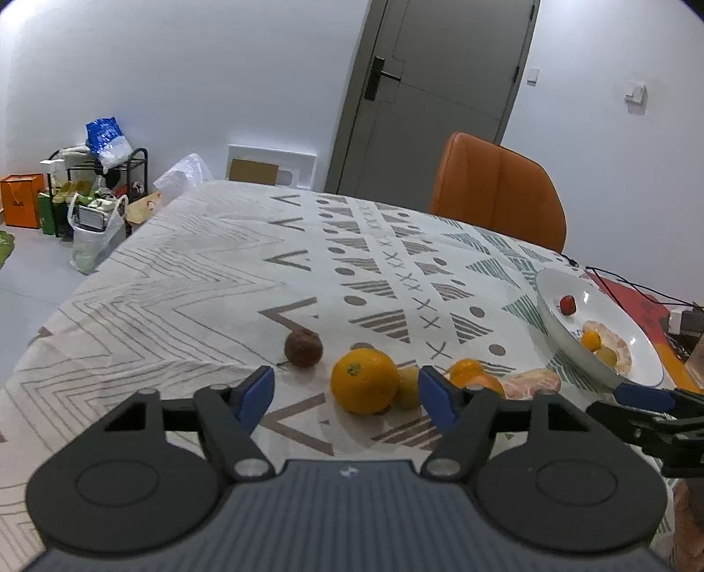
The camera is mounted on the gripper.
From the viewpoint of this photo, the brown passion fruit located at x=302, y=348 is 7.7 in away.
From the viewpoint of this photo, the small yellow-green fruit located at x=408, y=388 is 7.3 in away.
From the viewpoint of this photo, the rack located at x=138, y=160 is 53.3 in away.
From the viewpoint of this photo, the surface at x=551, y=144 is 45.8 in away.
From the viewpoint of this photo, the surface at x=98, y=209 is 44.5 in away.
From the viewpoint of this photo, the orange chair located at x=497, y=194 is 31.0 in away.
